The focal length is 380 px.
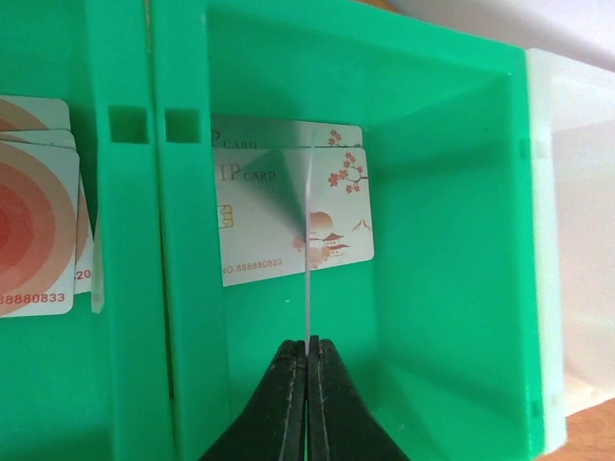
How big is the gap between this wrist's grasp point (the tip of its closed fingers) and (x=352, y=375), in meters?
0.097

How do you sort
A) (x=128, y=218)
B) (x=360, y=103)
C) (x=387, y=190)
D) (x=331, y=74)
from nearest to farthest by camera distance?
(x=128, y=218) → (x=331, y=74) → (x=360, y=103) → (x=387, y=190)

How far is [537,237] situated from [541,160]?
1.05 inches

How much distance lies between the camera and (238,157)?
0.503 feet

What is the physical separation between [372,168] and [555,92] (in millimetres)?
81

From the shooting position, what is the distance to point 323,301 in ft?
0.576

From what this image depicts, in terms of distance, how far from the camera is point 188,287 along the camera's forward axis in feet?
0.241

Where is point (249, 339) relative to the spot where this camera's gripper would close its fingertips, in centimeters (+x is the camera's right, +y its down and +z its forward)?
(-2.4, 1.4, 6.4)

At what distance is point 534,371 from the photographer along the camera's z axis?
0.127 meters

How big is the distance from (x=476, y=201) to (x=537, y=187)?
20 mm

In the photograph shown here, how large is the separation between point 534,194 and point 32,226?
0.166 metres

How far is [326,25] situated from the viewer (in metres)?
0.089

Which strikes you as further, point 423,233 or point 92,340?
point 423,233

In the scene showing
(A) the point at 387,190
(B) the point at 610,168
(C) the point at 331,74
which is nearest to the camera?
(C) the point at 331,74

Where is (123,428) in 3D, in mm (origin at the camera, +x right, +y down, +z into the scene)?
(-34, 37, 69)

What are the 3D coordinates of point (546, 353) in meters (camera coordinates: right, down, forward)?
(0.084, 0.044, 0.129)

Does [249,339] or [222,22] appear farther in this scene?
[249,339]

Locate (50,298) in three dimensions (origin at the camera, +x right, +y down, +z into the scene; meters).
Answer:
(-0.082, 0.023, 0.120)

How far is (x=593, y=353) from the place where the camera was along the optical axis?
0.698 ft

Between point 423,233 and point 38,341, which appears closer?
point 38,341

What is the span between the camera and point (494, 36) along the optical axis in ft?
0.666

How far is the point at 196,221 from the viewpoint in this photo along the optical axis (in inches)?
2.92

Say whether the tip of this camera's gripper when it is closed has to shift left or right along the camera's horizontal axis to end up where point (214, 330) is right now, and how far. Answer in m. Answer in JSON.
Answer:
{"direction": "left", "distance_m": 0.019}

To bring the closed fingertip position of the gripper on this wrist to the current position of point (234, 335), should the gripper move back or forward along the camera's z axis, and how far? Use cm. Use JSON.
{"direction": "forward", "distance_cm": 6.1}

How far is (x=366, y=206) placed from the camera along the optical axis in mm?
182

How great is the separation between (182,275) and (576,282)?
0.236m
